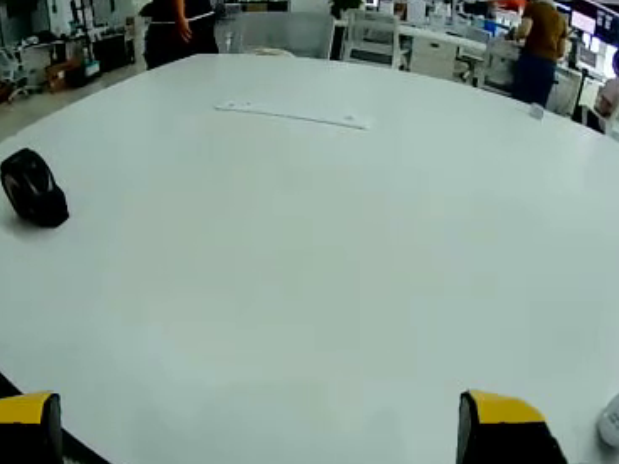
the depth at pixel (246, 347)? (Unit: inches) No need to be exact. Just the number.
10

What's the straight distance from pixel (498, 54) over to pixel (15, 175)? (Unit: inches) No need to be exact. Just the number.
134

From where this photo was taken, how far away is pixel (473, 311)? (Unit: inches) No need to be exact. Just the number.
11

How far do you reckon pixel (461, 142) is from pixel (246, 347)? (Unit: inches) No need to be exact. Just the number.
22

When you look at this photo, can you tell me which of the two, pixel (100, 194) or pixel (461, 142), is positioned farther away from the camera that took it?
pixel (461, 142)

